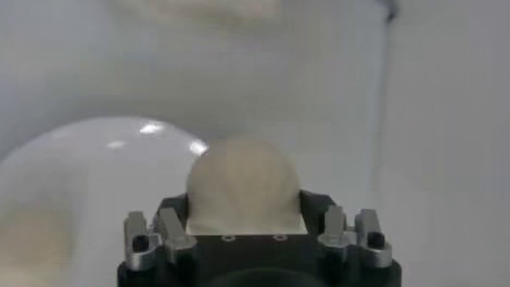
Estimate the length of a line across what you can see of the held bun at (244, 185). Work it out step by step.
Physical span ≈ 7.1 cm
Opposite edges: (187, 187), (299, 185)
Span in pixels = sqrt((299 - 187)^2 + (187 - 185)^2) = 112 px
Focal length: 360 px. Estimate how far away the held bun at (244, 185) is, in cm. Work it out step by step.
Distance from the camera = focal length * physical span / span in pixels = 360 * 7.1 / 112 = 22.8 cm
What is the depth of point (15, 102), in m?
0.355
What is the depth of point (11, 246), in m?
0.343
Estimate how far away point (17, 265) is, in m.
0.345
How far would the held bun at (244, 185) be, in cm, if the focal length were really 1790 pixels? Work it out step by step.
Distance from the camera = focal length * physical span / span in pixels = 1790 * 7.1 / 112 = 113.5 cm
